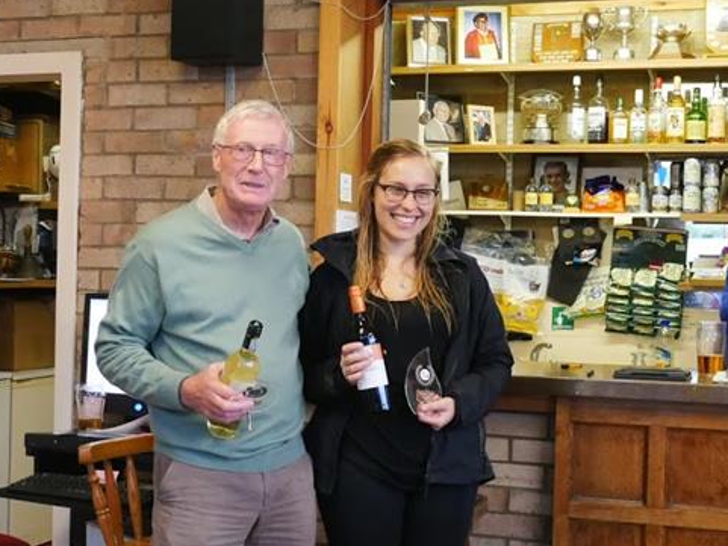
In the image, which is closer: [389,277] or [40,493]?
[389,277]

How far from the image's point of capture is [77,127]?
4196mm

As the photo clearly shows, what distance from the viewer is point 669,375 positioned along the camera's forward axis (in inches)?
132

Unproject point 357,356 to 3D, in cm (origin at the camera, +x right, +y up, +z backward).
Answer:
(-1, -17, -246)

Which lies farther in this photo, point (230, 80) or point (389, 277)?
point (230, 80)

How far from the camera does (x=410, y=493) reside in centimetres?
264

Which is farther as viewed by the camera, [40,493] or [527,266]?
[527,266]

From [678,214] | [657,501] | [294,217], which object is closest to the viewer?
[657,501]

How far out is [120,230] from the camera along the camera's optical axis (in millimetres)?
4152

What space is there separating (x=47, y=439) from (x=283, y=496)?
1376mm

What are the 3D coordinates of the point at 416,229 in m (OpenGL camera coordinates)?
(0.12, 0.10, -2.71)

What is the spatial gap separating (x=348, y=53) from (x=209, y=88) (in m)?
0.49

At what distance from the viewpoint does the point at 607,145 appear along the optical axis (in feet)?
18.3

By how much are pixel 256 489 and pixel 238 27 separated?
6.08 feet

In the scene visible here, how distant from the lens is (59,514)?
4187 millimetres

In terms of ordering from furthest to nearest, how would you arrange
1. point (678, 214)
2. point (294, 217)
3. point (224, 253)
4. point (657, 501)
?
point (678, 214)
point (294, 217)
point (657, 501)
point (224, 253)

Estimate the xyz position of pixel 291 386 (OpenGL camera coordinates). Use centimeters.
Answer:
(-16, -25, -255)

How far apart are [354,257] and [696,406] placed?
1.15 m

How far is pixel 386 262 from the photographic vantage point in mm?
2741

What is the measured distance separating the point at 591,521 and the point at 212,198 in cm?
152

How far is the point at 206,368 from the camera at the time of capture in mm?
2366

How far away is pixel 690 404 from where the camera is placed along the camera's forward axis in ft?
10.6

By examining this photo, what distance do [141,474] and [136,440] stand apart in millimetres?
617
